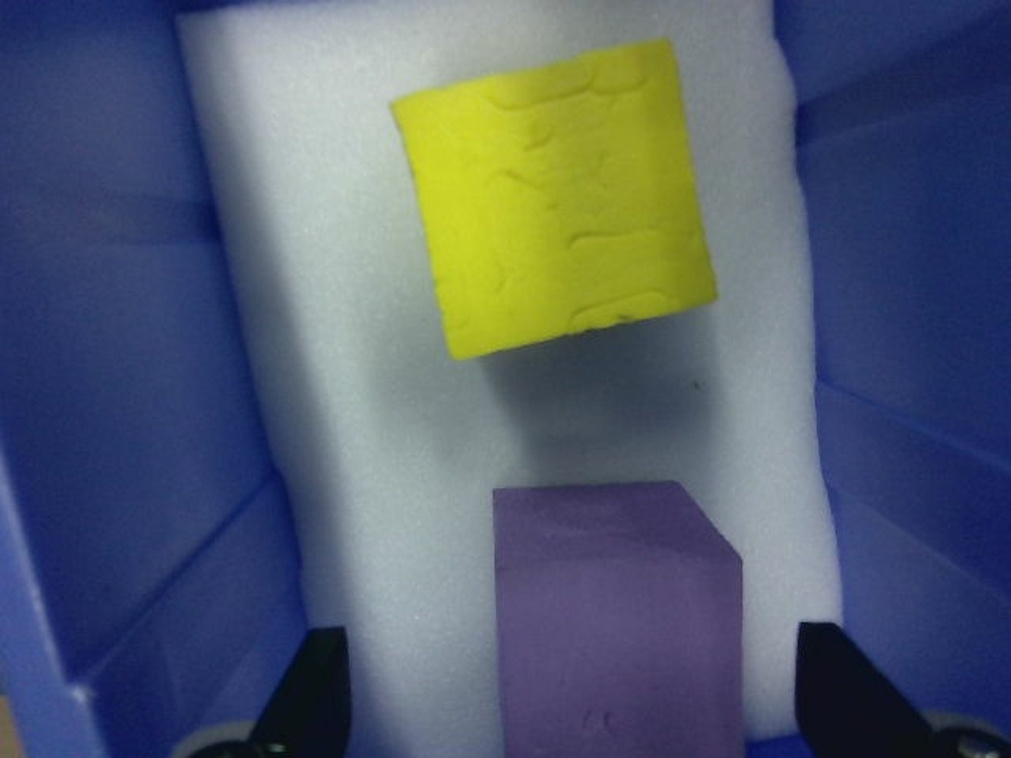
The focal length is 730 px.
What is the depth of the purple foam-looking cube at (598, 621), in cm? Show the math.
Actual size ≈ 5.7 cm
Edges: (497, 622), (740, 620)
Size in pixels = sqrt((740 - 497)^2 + (622 - 620)^2) = 243 px
Depth = focal length * actual size / size in pixels = 730 * 5.7 / 243 = 17.1 cm
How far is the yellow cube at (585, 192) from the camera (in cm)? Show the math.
Actual size ≈ 5.8 cm
Edges: (425, 230), (690, 168)
Size in pixels = sqrt((690 - 425)^2 + (230 - 168)^2) = 272 px
Depth = focal length * actual size / size in pixels = 730 * 5.8 / 272 = 15.6 cm
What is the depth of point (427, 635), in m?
0.236
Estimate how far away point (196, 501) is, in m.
0.177
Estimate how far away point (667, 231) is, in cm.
15.7
